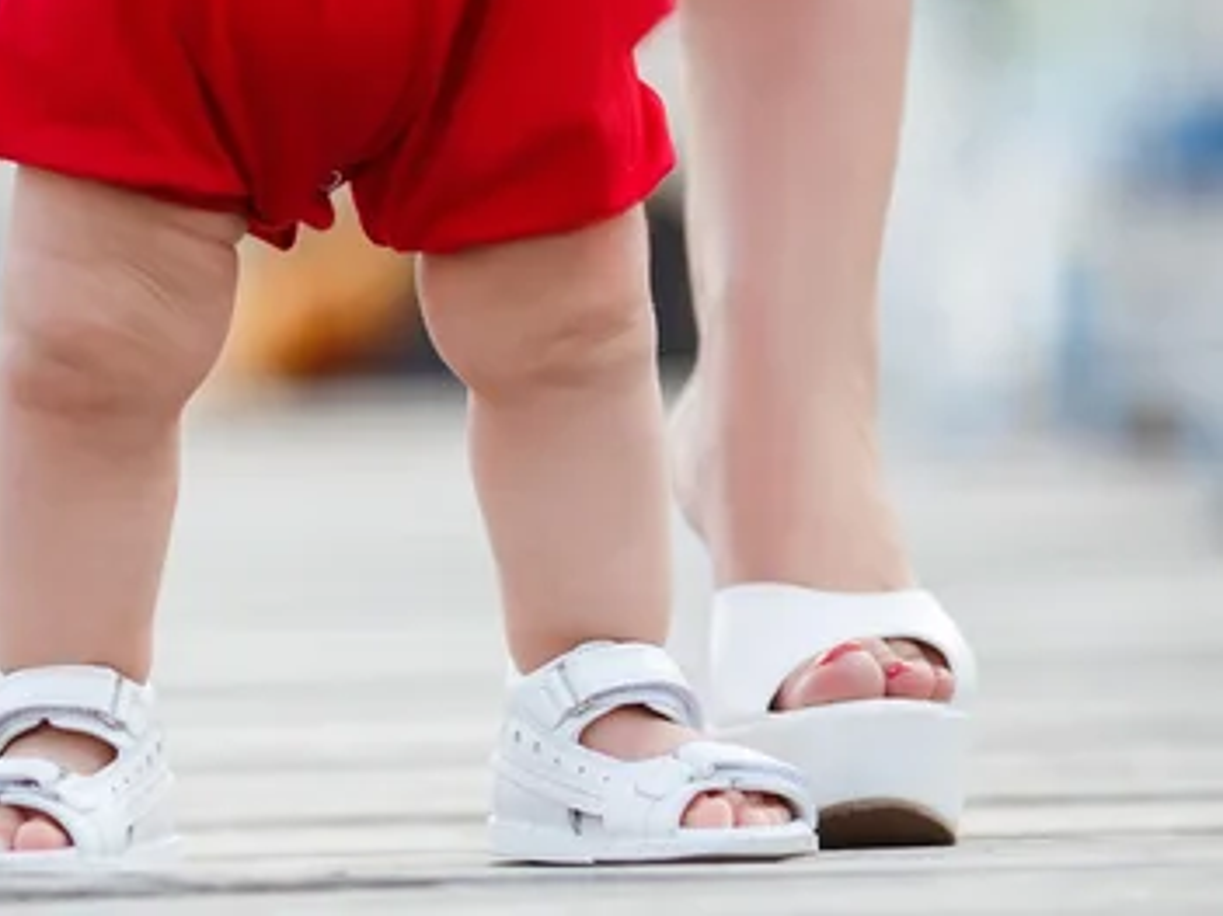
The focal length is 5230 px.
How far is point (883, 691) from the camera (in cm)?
199.8
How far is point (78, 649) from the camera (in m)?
1.898
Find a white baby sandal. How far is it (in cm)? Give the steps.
Location: (614, 788)
Endpoints: (500, 740), (813, 823)
Size in the image = √((813 - 500)² + (823 - 740)²) = 324 px
Actual size ≈ 11.7 cm
Depth = focal length · actual size / size in the image = 5230 · 11.7 / 324 = 188.9 cm
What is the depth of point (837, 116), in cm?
213.6
